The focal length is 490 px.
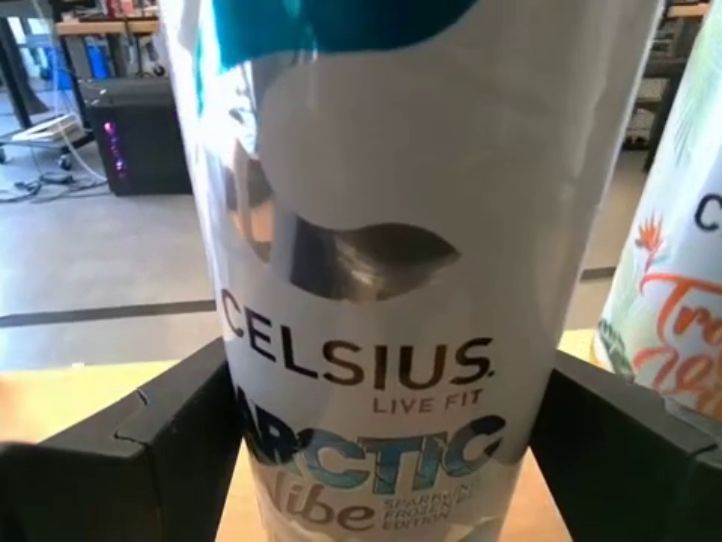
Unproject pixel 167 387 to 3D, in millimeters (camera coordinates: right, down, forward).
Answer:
(-31, 18, 76)

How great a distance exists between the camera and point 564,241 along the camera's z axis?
6.3cm

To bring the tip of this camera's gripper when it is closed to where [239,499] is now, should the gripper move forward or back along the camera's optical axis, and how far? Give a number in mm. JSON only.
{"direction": "forward", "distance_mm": 39}

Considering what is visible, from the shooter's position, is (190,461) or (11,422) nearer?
(190,461)

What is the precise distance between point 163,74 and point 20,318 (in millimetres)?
1696

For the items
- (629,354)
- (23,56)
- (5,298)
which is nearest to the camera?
(629,354)

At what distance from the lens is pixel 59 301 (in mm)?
1857

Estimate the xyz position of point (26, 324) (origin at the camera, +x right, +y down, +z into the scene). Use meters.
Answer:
(-1.235, 0.197, 1.746)

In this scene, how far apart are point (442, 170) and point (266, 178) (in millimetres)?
20

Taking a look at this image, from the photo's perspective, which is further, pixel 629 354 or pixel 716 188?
pixel 629 354

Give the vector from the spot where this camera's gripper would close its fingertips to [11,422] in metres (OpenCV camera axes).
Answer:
(-0.133, 0.036, 0.061)

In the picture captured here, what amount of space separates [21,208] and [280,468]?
118.90 inches

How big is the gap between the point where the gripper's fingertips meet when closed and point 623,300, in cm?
6.0

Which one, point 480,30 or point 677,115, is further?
point 677,115

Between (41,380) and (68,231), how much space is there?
8.190ft

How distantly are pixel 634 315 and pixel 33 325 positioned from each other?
2066 millimetres

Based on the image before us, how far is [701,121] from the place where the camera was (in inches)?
3.76

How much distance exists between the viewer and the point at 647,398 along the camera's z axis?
76mm

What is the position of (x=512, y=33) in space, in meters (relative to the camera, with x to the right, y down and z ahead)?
(0.014, -0.022, 0.046)

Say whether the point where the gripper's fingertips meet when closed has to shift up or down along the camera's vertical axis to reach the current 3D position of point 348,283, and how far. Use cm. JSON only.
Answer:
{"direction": "up", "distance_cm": 1.7}

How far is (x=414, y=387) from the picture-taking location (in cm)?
6.5

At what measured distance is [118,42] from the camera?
8.665 ft

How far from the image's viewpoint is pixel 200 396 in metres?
0.074

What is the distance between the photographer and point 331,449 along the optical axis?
0.071 m

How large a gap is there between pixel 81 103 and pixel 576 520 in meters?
3.258

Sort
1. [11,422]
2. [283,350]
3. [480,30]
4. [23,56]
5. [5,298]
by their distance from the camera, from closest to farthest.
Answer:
[480,30]
[283,350]
[11,422]
[5,298]
[23,56]

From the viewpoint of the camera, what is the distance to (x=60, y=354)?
1.624 meters
